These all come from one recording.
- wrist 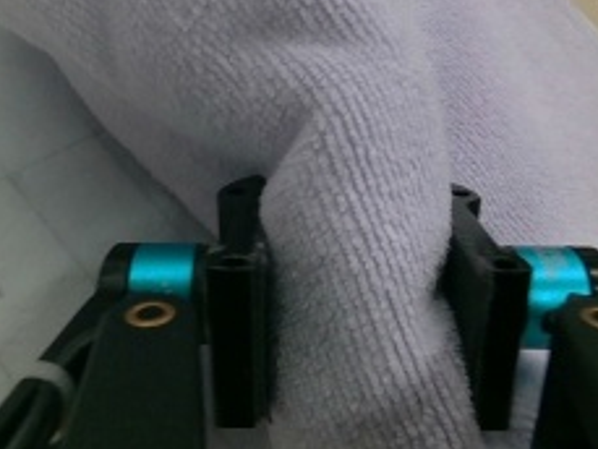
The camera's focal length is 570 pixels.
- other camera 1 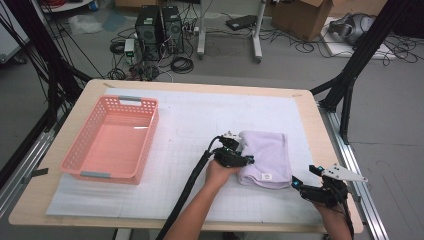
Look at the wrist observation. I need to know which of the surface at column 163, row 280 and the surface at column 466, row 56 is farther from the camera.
The surface at column 466, row 56 is the more distant one.
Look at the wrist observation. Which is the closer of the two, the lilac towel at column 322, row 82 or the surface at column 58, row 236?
Going with the lilac towel at column 322, row 82.
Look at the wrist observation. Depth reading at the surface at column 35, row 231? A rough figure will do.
Roughly 100 mm.
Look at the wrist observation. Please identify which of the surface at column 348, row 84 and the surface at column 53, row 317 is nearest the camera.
The surface at column 348, row 84 is nearer the lens.
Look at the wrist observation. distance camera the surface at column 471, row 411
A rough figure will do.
The depth is 74 mm.
